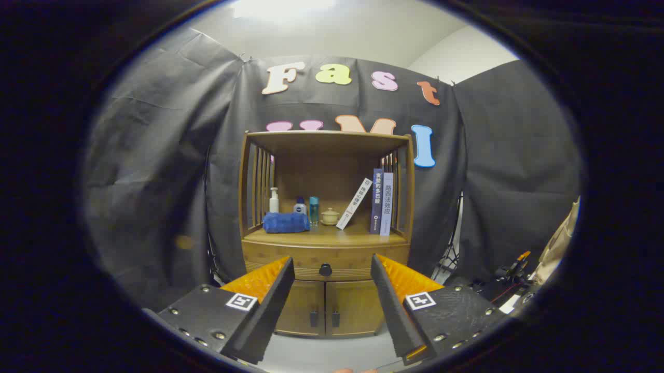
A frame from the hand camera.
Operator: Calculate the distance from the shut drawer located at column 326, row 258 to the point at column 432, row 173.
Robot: 0.867 meters
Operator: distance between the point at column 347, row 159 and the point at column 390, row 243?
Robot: 0.519 meters
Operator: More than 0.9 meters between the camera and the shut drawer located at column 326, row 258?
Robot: No
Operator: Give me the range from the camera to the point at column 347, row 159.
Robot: 0.831 meters
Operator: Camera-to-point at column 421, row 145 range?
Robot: 0.925 meters
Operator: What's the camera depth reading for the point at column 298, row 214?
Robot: 0.626 meters
